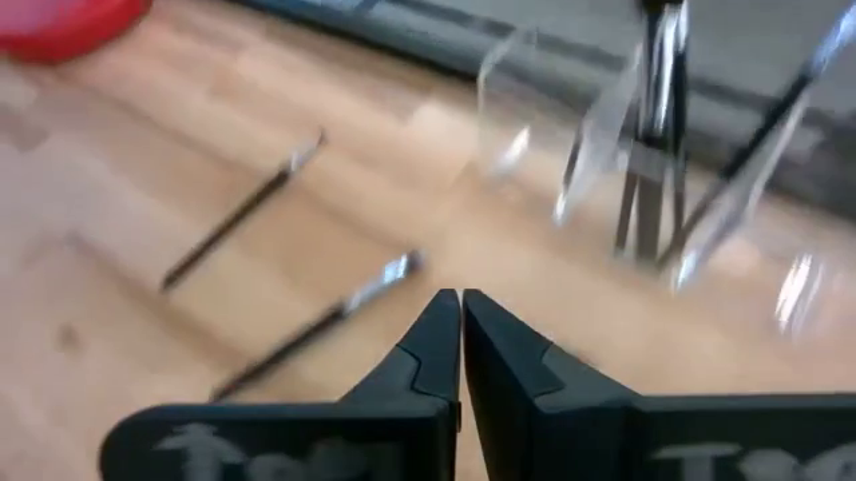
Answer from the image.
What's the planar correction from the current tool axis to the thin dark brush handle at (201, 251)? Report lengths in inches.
You'd move 5.9 inches to the left and 1.9 inches down.
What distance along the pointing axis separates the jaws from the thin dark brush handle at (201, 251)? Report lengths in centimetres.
15.2 centimetres or so.
